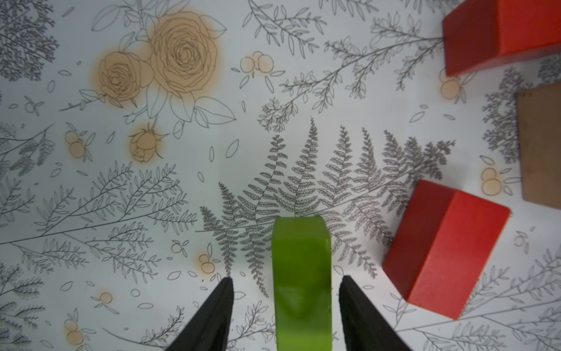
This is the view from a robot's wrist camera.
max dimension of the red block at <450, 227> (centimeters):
5.7
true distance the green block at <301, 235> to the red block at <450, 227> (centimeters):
7.2
